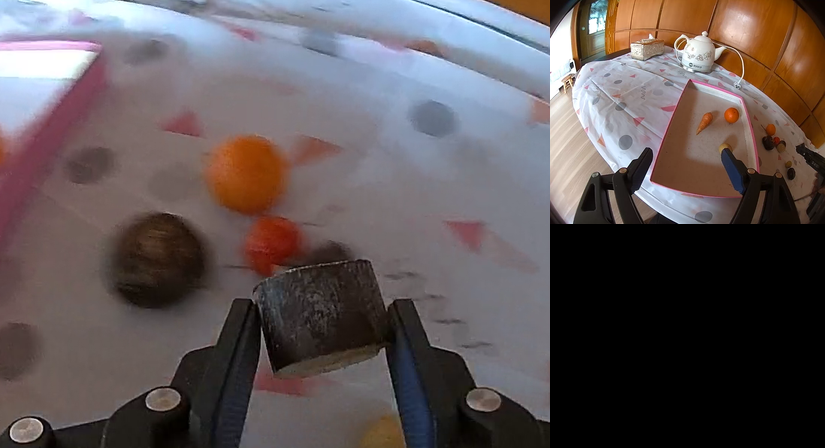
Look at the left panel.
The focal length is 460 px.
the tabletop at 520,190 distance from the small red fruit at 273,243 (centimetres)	15.7
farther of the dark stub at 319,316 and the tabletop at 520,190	tabletop
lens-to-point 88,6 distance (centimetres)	36.3
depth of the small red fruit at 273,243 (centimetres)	21.1
